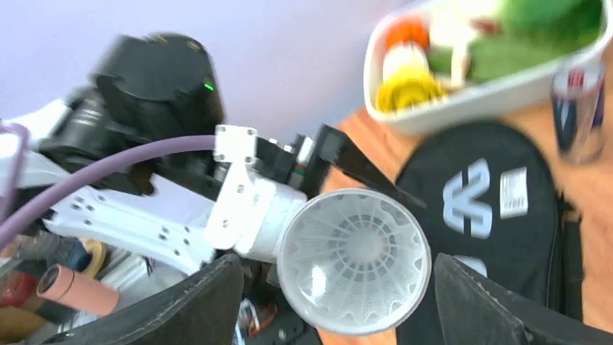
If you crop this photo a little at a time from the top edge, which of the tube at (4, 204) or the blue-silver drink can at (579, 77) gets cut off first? The blue-silver drink can.
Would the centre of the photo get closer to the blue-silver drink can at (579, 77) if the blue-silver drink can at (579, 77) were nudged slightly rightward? No.
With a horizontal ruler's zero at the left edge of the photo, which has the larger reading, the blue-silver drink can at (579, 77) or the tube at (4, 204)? The blue-silver drink can.
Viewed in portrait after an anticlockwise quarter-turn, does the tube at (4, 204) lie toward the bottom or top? Bottom.
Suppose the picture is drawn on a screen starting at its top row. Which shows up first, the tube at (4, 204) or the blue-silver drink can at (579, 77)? The blue-silver drink can.
